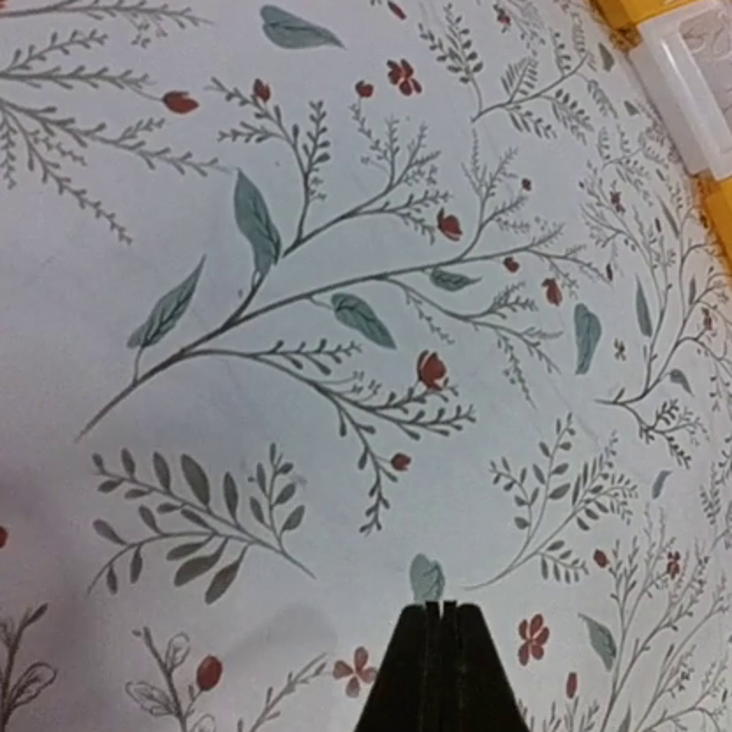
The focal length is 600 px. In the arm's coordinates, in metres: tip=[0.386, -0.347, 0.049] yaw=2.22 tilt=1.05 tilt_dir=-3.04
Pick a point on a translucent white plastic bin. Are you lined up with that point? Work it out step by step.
Translucent white plastic bin: pixel (699, 58)
Going straight down, the gripper lands at: (297, 605)
Error right in the picture ≈ 0.265 m
Error up in the picture ≈ 0.345 m
Picture right, in the arm's axes = (cos(yaw), sin(yaw)) = (cos(2.22), sin(2.22)) = (-0.605, 0.797)
Picture up, in the arm's axes = (-sin(yaw), cos(yaw)) = (-0.797, -0.605)
Move = error right · picture right + error up · picture up = 0.265 · (-0.605, 0.797) + 0.345 · (-0.797, -0.605) = (-0.435, 0.002) m
New position = tip + move = (0.386, -0.347) + (-0.435, 0.002) = (-0.049, -0.345) m
Length of the move = √((-0.435)² + 0.002²) = 0.435 m
Lined up (within 0.02 m)? 0.435 ≥ 0.02, so no
